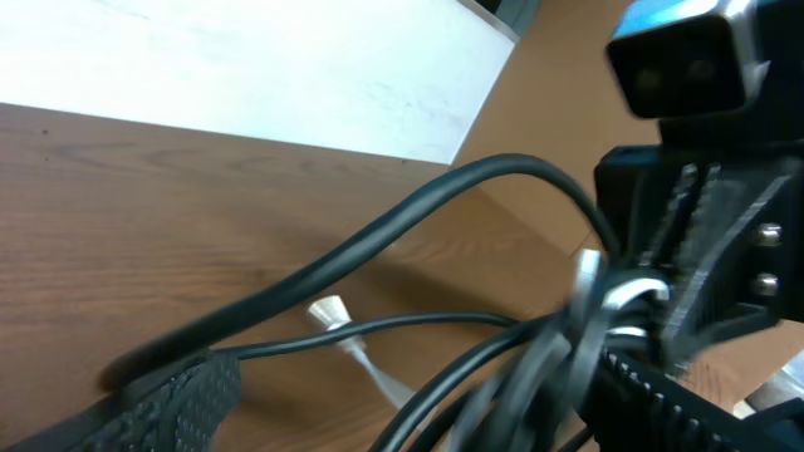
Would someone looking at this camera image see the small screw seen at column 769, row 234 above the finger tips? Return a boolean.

True.

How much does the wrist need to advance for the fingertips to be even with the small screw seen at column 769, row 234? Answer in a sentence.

The approach-axis offset between the TCP and the small screw seen at column 769, row 234 is 5.2 cm.

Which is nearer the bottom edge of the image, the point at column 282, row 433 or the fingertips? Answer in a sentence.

The point at column 282, row 433 is closer to the bottom edge than the fingertips.

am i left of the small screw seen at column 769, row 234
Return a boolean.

true

